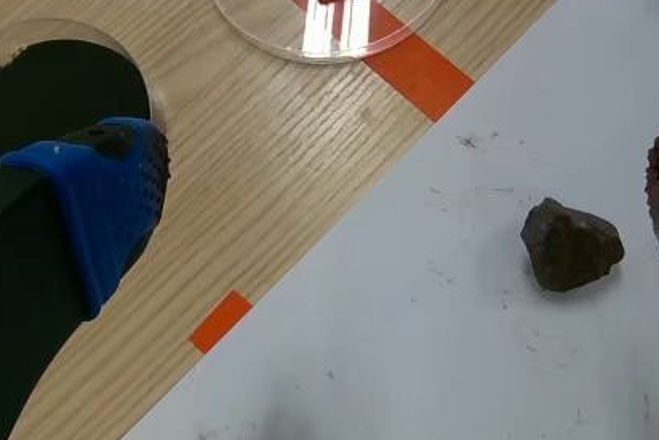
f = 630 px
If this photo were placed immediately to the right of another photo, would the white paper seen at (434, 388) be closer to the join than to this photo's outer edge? no
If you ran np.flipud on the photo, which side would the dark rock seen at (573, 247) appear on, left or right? right
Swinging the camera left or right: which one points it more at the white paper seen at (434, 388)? right
